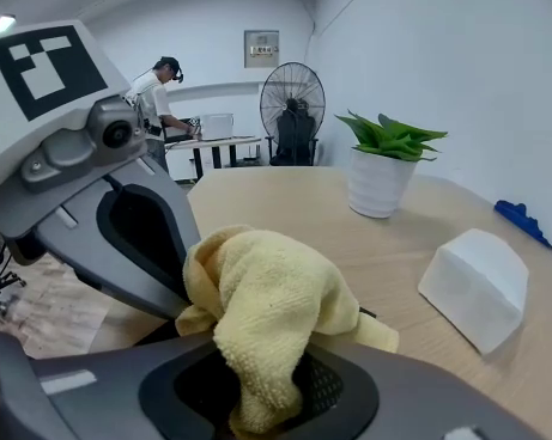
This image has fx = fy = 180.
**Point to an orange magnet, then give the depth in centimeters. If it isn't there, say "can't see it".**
can't see it

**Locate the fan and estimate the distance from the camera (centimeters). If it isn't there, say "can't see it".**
(291, 102), 196 cm

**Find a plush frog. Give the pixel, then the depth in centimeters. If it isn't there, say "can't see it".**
can't see it

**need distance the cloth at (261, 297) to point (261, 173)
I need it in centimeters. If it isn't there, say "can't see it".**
45 cm

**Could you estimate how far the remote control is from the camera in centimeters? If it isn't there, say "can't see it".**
can't see it

